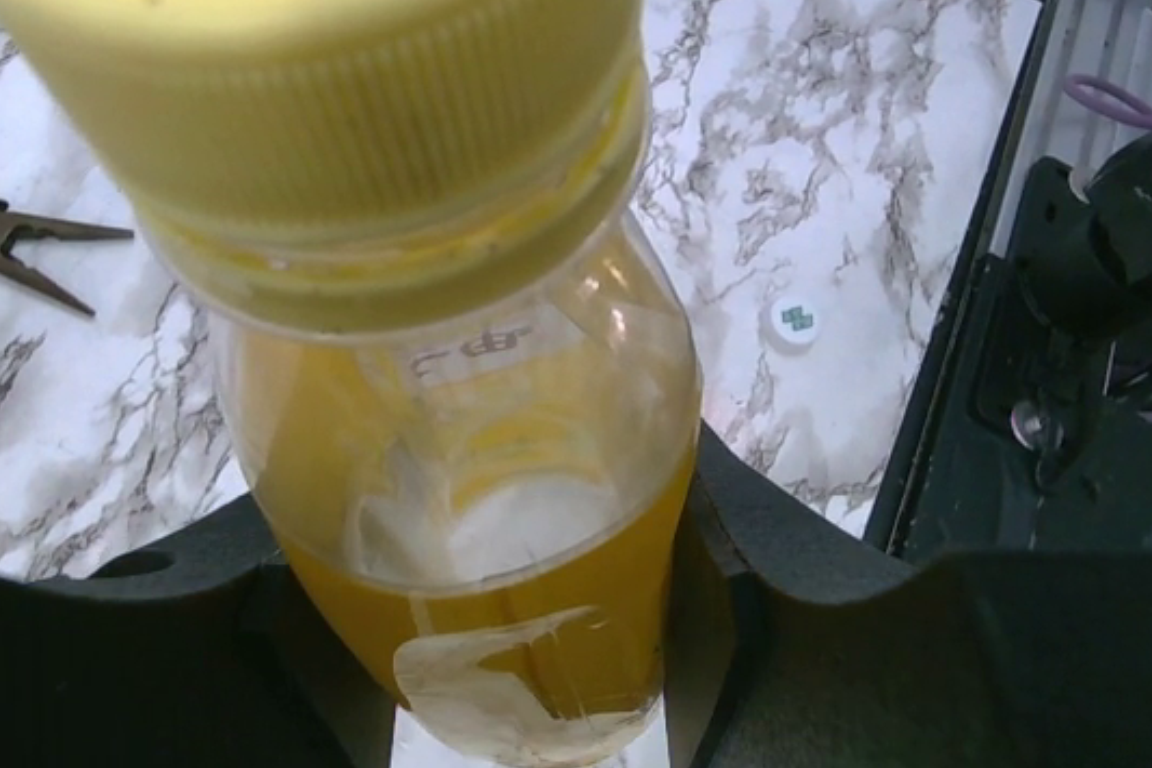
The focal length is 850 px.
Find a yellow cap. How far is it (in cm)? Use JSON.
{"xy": [323, 5], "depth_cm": 4.0}
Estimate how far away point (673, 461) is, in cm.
8.6
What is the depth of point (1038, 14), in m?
0.623
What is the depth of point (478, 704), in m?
0.098
